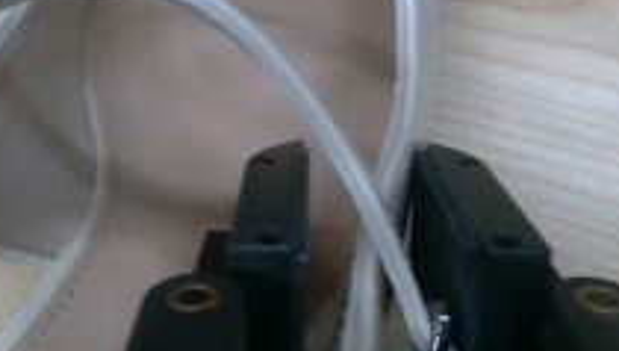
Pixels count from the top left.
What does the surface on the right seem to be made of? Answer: Light-coloured wood.
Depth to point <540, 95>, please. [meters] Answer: 0.147
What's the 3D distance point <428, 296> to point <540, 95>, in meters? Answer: 0.074
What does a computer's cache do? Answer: It keeps frequently used data close at hand so that it can be fetched faster.
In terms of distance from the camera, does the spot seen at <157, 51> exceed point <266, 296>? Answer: Yes
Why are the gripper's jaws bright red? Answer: The gripper's jaws are actually black, not red.
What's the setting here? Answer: It's a close-up of a gripper around pale straps, above a light surface with visible grain.
